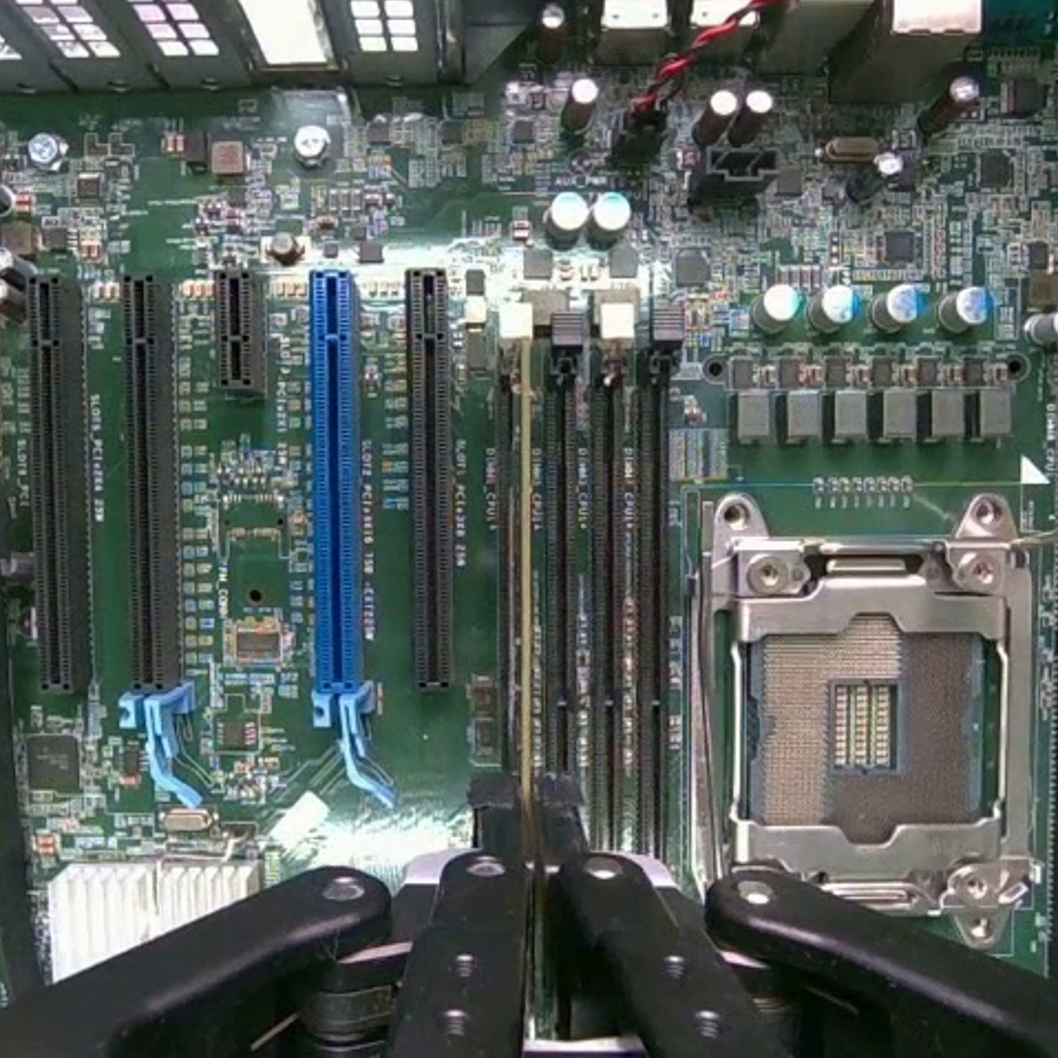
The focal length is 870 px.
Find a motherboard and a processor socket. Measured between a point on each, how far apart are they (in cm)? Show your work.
Motherboard: pixel (266, 219), depth ≈ 19.2 cm
Processor socket: pixel (862, 729), depth ≈ 19.3 cm
Difference in the image plane ≈ 17.5 cm
Depth difference = 19.3 - 19.2 = 0.1 cm
Straight-line distance = √(difference in the image plane² + depth difference²) = √(17.5² + 0.1²) = 17.5 cm
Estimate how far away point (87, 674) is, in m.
0.195
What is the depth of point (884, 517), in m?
0.193
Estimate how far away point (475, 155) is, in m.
0.191
